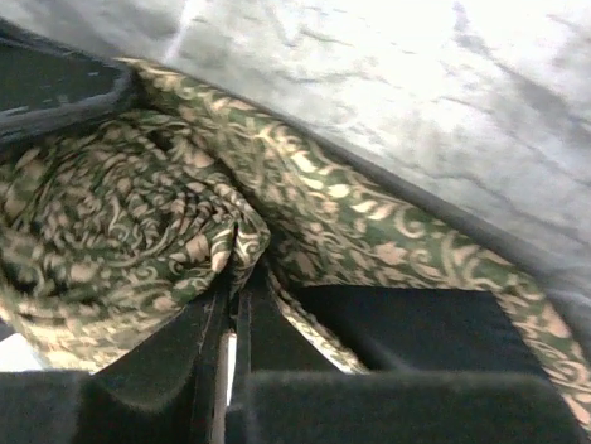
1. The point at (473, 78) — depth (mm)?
Roughly 78 mm from the viewpoint.
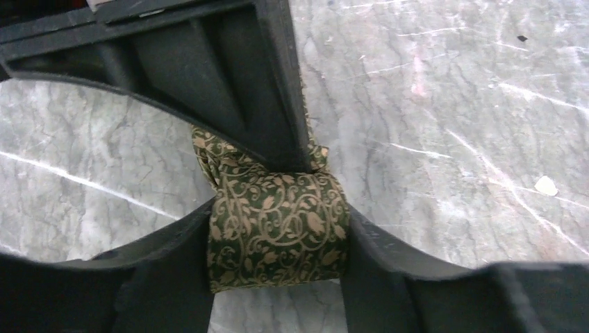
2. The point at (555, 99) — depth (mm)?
Roughly 160 mm from the viewpoint.
